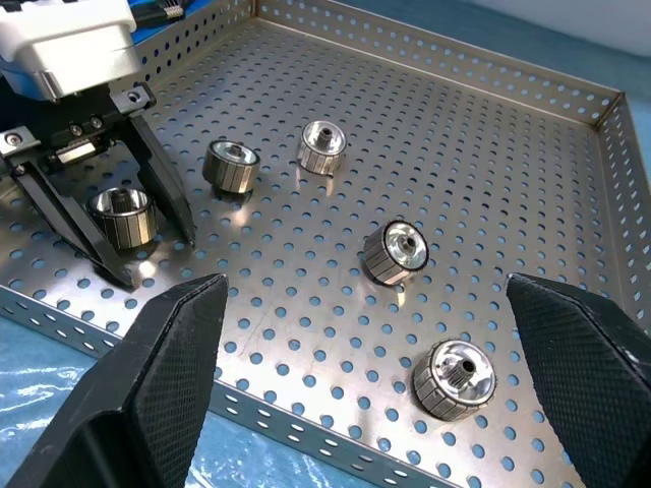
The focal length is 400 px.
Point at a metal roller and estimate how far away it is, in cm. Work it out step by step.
Position in the image: (455, 380)
Edge pixels: (425, 409), (482, 352)
Apparent size = √((482 - 425)² + (409 - 352)²) = 81 px
Actual size ≈ 4.2 cm
Depth = focal length × actual size / apparent size = 400 × 4.2 / 81 = 20.7 cm
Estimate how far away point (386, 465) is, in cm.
17.5
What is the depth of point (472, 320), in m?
0.25
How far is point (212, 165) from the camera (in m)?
0.26
